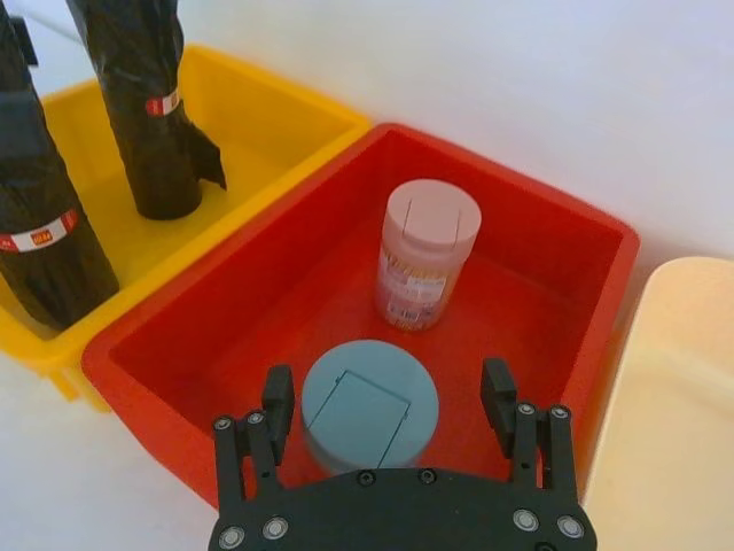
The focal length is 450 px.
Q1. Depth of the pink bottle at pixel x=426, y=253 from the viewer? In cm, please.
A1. Approximately 22.4 cm.

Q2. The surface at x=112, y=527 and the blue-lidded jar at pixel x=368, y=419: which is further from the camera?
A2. the surface at x=112, y=527

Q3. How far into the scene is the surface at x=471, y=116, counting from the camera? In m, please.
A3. 0.296 m from the camera.

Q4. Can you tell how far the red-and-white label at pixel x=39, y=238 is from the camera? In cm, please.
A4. I'd say 20.5 cm.

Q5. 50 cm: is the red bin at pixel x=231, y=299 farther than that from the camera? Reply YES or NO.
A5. NO

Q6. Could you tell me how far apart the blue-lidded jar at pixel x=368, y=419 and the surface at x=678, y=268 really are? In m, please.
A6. ~0.196 m

